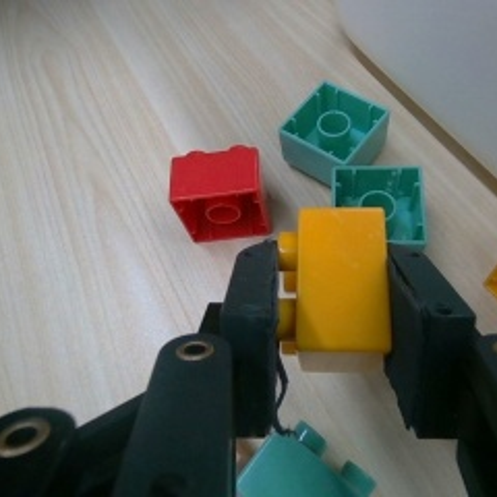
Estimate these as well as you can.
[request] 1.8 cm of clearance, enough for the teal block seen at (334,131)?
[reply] no
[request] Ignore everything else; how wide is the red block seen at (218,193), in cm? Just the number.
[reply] 3.1
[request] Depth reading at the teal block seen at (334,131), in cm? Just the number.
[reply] 18.2
